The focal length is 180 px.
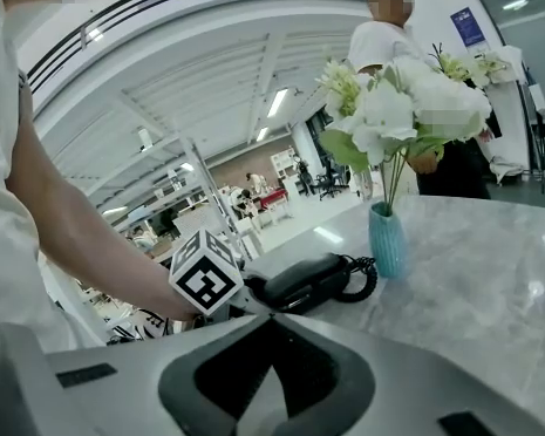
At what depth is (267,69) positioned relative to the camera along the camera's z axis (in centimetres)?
213.5

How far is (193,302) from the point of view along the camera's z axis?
0.603 feet

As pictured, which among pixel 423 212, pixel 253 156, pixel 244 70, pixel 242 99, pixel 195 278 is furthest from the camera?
pixel 253 156

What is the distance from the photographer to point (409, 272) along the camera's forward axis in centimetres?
23.9

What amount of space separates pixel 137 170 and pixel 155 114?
136.3cm

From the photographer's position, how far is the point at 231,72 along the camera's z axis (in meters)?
2.071

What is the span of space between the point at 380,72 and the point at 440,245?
12.15 inches

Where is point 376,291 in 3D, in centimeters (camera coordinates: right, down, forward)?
(16.3, 11.4, 24.1)

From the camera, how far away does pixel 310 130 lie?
459.3 centimetres

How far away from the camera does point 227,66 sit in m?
1.915

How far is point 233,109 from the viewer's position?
3.193m

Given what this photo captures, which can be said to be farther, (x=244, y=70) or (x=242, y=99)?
(x=242, y=99)

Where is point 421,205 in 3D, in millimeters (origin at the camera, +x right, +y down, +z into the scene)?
(419, -37, 412)

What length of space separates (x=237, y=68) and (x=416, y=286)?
2.944 meters

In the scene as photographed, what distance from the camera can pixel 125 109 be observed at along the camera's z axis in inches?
58.13

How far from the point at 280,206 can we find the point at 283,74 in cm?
283.3

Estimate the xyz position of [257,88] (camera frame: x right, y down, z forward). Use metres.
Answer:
(-0.279, -2.309, 2.765)

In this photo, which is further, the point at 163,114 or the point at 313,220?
the point at 313,220

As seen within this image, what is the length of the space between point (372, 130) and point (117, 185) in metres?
2.118

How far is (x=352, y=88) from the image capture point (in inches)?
5.38

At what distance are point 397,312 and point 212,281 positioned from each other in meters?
0.239

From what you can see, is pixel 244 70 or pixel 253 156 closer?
pixel 244 70

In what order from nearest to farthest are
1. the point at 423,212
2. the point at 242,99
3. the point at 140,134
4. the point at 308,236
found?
the point at 423,212 < the point at 308,236 < the point at 140,134 < the point at 242,99
